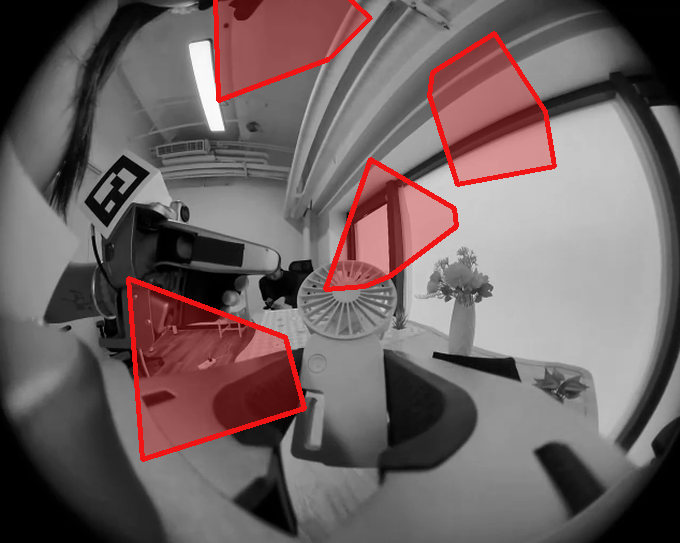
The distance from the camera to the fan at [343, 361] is 0.09 m.
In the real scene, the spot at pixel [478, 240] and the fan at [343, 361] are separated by 1.04 m, point to point.
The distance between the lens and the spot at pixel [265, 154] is 2.29 m.
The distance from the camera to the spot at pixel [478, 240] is 0.74 m.
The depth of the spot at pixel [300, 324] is 0.84 m.
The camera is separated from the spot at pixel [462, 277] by 0.34 m.
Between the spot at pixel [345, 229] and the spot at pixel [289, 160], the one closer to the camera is the spot at pixel [345, 229].
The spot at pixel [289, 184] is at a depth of 1.73 m.
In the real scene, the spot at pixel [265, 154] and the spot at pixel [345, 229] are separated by 1.96 m, point to point.
